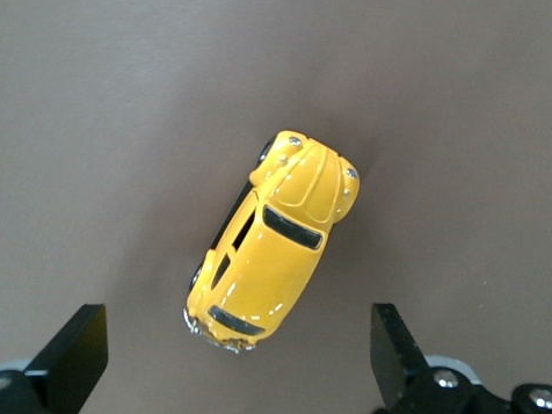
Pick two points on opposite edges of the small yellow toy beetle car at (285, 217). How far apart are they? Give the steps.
Actual size ≈ 10.7 cm
Endpoints: (215, 343), (325, 146)
Size in pixels = sqrt((325 - 215)^2 + (343 - 146)^2) = 226 px
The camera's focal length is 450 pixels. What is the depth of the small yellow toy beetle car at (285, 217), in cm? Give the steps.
Depth = focal length * actual size / size in pixels = 450 * 10.7 / 226 = 21.3 cm
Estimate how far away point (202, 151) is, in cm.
21.9
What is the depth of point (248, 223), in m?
0.198
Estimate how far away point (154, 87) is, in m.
0.212
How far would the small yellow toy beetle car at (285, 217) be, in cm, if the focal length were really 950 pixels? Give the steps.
Depth = focal length * actual size / size in pixels = 950 * 10.7 / 226 = 45.0 cm
